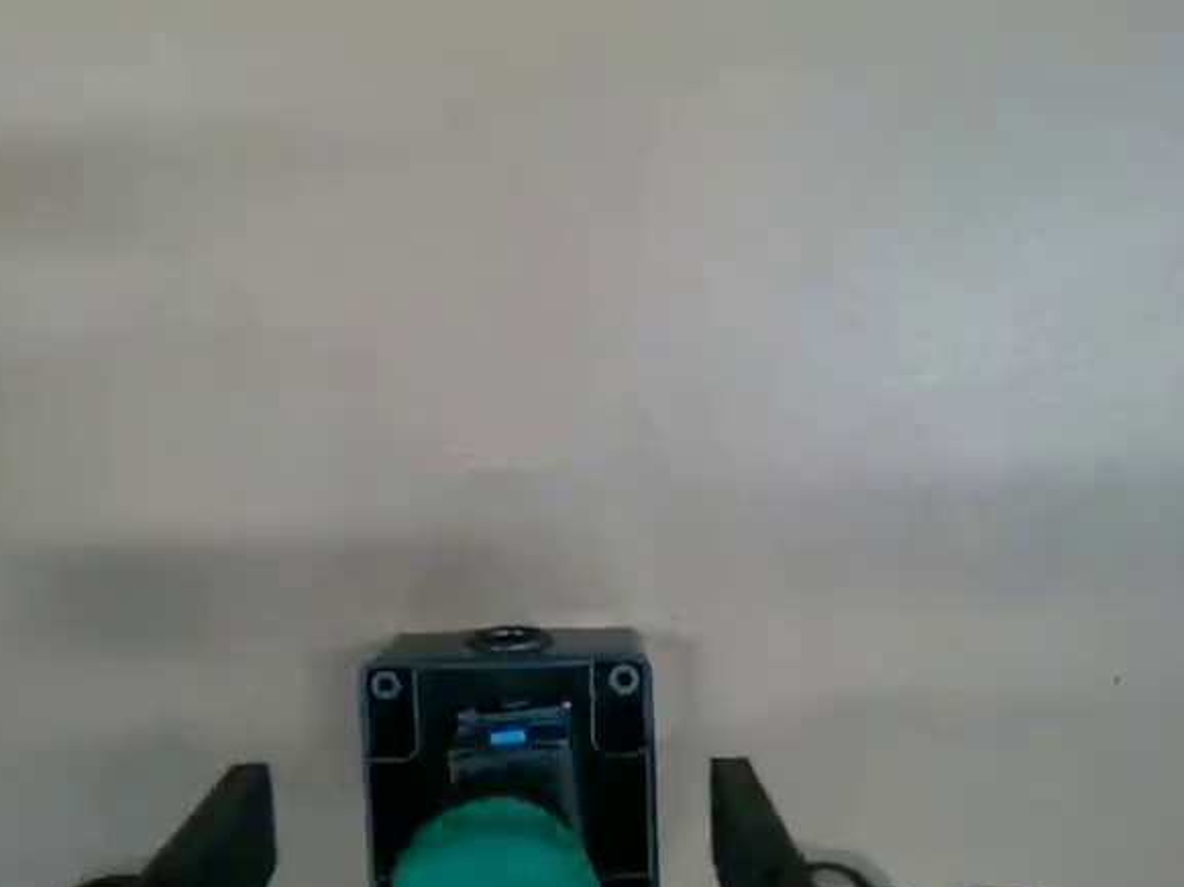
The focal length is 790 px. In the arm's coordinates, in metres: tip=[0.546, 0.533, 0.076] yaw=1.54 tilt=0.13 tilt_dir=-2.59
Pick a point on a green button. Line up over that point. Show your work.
Green button: pixel (496, 885)
Spot straight below the gripper: (517, 720)
Error right in the image ≈ -0.001 m
Error up in the image ≈ -0.025 m
Image right, in the arm's axes = (cos(yaw), sin(yaw)) = (cos(1.54), sin(1.54)) = (0.031, 1.000)
Image up, in the arm's axes = (-sin(yaw), cos(yaw)) = (-1.000, 0.031)
Move = error right × image right + error up × image up = -0.001 × (0.031, 1.000) + (-0.025) × (-1.000, 0.031) = (0.025, -0.002) m
Goal = tip + move = (0.546, 0.533) + (0.025, -0.002) = (0.571, 0.531) m
Distance to move = √(0.025² + (-0.002)²) = 0.025 m
Lined up to begin with (within 0.02 m)? 0.025 ≥ 0.02, so no
